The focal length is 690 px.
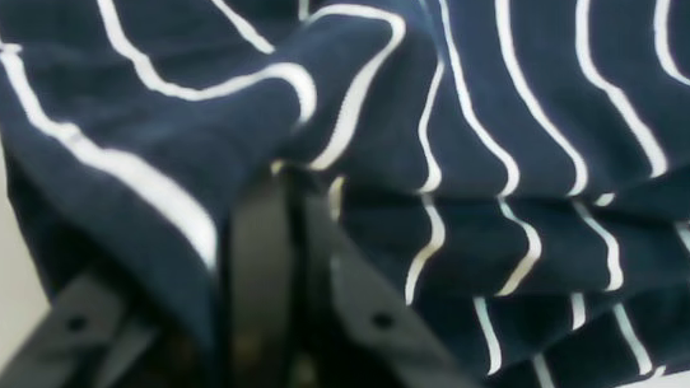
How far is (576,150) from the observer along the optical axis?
19.2 centimetres

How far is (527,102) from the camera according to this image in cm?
18.9

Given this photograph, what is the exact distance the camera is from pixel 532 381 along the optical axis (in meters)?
0.194

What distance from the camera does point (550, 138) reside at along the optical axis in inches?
7.43

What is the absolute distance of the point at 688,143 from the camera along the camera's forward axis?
20.8cm

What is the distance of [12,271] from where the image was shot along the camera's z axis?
0.638 ft
